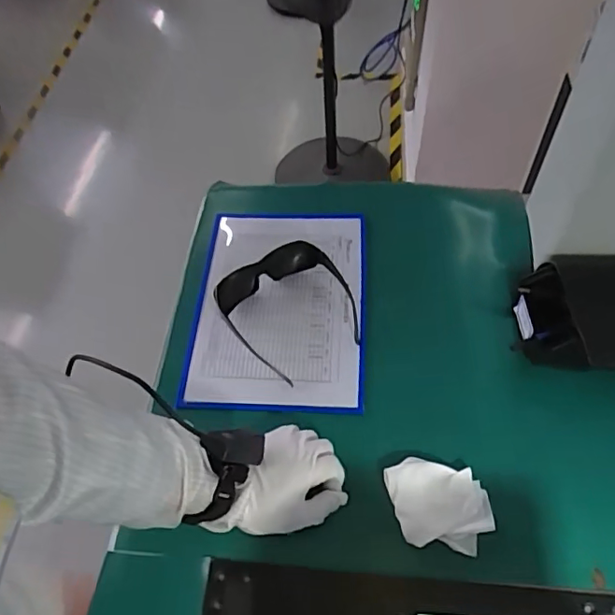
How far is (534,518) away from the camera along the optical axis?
1.779 ft

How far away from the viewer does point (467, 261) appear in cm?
73.2

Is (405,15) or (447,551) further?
(405,15)

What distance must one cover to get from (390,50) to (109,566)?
2.064 metres

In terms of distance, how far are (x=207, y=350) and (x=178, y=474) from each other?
22.0 centimetres

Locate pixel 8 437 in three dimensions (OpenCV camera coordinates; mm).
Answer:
(-169, 74, 304)

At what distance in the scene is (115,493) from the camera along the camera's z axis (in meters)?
0.395

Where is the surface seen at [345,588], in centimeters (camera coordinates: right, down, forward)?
(3.7, 27.2, 51.9)

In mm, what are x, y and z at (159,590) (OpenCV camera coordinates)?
(-146, 278, 527)

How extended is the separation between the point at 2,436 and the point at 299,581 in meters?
0.343

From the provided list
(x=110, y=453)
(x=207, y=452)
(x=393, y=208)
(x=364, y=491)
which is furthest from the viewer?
(x=393, y=208)

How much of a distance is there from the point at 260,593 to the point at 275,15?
2400 millimetres

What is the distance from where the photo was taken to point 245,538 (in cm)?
55.4

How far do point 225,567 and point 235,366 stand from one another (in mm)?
220

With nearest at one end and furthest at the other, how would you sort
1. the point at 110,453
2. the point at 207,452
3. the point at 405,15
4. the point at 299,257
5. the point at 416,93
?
the point at 110,453 → the point at 207,452 → the point at 299,257 → the point at 416,93 → the point at 405,15

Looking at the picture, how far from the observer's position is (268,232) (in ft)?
2.567

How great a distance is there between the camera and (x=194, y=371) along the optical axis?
25.29 inches

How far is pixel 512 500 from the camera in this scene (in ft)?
1.818

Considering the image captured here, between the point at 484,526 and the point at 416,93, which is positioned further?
the point at 416,93

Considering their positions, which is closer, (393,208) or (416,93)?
(393,208)

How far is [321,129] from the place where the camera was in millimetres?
2698

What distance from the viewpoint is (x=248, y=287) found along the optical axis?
2.278ft

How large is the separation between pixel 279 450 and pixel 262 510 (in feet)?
0.202
